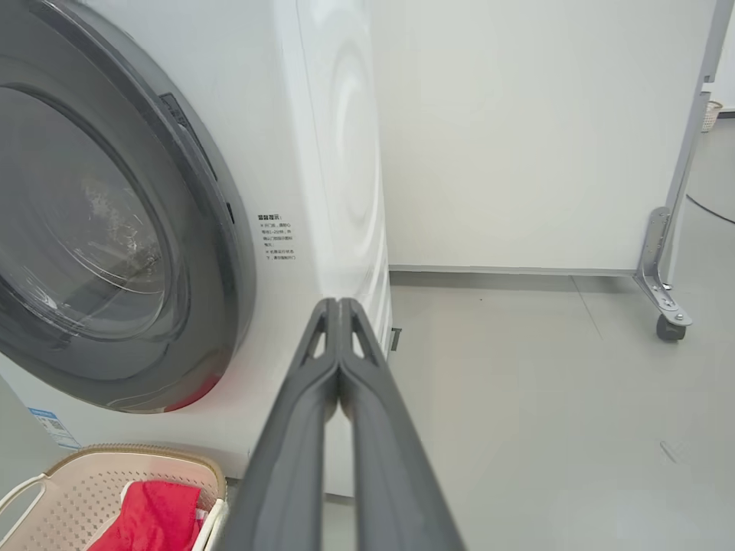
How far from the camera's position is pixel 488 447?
0.59 metres

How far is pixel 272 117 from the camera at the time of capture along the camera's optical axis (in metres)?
0.28

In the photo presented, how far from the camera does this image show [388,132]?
81.6cm

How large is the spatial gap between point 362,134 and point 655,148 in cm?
59.6

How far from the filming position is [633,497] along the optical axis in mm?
503

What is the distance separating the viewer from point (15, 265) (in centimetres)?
40.8

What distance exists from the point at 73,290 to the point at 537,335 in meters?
0.83

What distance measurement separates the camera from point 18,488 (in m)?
0.39

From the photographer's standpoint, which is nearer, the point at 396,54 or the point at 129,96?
the point at 129,96

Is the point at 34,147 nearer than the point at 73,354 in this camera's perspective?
Yes

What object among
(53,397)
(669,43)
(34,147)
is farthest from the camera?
(669,43)

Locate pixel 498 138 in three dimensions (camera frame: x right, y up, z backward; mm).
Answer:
(251, 266, -788)

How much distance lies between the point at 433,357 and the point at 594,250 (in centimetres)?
41.3

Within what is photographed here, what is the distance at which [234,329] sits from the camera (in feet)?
1.08

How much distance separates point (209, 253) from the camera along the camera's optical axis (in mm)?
303

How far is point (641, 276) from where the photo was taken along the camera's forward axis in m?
0.85

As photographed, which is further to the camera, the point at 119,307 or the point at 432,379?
the point at 432,379

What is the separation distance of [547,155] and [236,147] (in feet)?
2.22

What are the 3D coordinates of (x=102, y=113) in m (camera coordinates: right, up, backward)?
(-0.202, 0.125, -0.271)

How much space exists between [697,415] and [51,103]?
90.8 centimetres

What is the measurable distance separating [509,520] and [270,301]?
1.405ft

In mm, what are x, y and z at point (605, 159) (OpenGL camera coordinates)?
(446, 217, -772)

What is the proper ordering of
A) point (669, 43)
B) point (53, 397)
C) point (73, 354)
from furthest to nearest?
point (669, 43)
point (53, 397)
point (73, 354)
